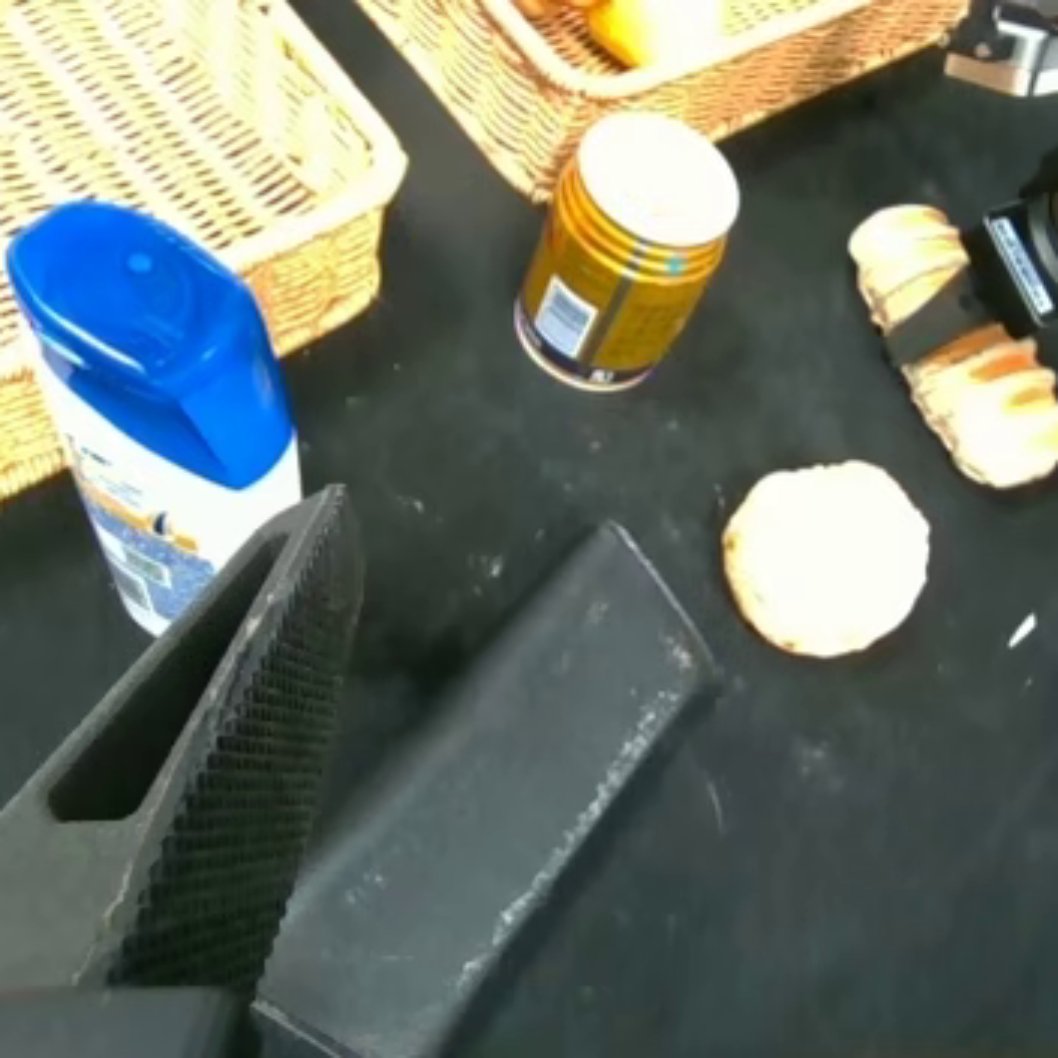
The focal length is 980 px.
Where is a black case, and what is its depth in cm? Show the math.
Pixel: (497, 798)
Endpoints: (407, 752), (568, 867)
Apparent size = sqrt((568 - 407)^2 + (867 - 752)^2) = 198 px
Actual size ≈ 6.0 cm
Distance from the camera = focal length * actual size / apparent size = 980 * 6.0 / 198 = 29.7 cm
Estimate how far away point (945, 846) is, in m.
0.370
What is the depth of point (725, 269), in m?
0.454
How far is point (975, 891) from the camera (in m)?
0.366
